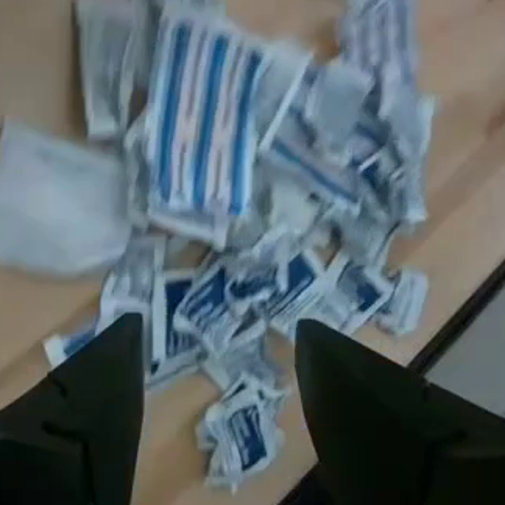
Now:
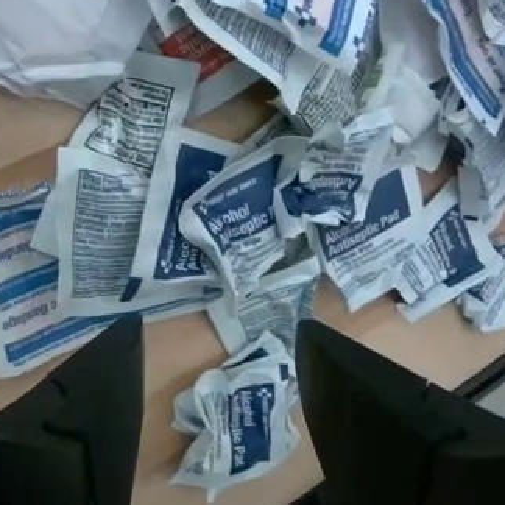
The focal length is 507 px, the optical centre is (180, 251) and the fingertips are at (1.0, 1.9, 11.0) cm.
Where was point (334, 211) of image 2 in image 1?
[265, 289]
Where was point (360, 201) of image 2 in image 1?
[281, 278]
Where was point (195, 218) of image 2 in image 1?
[182, 318]
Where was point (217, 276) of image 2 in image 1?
[202, 347]
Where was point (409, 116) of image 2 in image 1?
[299, 220]
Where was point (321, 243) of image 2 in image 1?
[262, 311]
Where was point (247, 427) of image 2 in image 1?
[246, 437]
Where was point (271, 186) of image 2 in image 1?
[222, 287]
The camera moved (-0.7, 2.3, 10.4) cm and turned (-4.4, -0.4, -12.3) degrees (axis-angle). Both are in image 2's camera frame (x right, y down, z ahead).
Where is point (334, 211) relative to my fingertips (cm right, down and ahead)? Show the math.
In image 1: (265, 289)
Lens distortion: small
Without the rotation = (265, 289) rotated by (4.4, 0.4, 12.3) degrees = (262, 268)
Parallax in x = 262 − 334 = -72 px
Pixels from centre = 262 − 180 = 82 px
Depth = (focal length × move right − pixels from centre × move ahead) ÷ parallax = (507 × (-0.7) − 82 × 10.4) ÷ (-72) = (-354.9 − 852.8) ÷ (-72) = -1207.7 ÷ (-72) = 16.8 cm
Right of the camera = (x − centre x) × depth ÷ focal length = (334 − 180) × 16.8 ÷ 507 = 5.1 cm
Down from the camera = (y − centre y) × depth ÷ focal length = (211 − 251) × 16.8 ÷ 507 = -1.3 cm
From the fingertips = (right, down, depth) − fingertips = (5.1, -1.3, 16.8) − (1.0, 1.9, 11.0) = (4.1, -3.2, 5.8) cm
Would the fingertips close on that exact spot? no
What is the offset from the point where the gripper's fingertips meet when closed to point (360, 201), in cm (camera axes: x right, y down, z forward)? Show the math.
In image 1: (281, 278)
Lens distortion: small
Without the rotation = (281, 278) rotated by (4.4, 0.4, 12.3) degrees = (280, 261)
Parallax in x = 280 − 360 = -80 px
Pixels from centre = 280 − 180 = 100 px
Depth = (focal length × move right − pixels from centre × move ahead) ÷ parallax = (507 × (-0.7) − 100 × 10.4) ÷ (-80) = (-354.9 − 1040) ÷ (-80) = -1394.9 ÷ (-80) = 17.4 cm
Right of the camera = (x − centre x) × depth ÷ focal length = (360 − 180) × 17.4 ÷ 507 = 6.2 cm
Down from the camera = (y − centre y) × depth ÷ focal length = (201 − 251) × 17.4 ÷ 507 = -1.7 cm
From the fingertips = (right, down, depth) − fingertips = (6.2, -1.7, 17.4) − (1.0, 1.9, 11.0) = (5.2, -3.6, 6.4) cm
Would the fingertips close on that exact spot? no
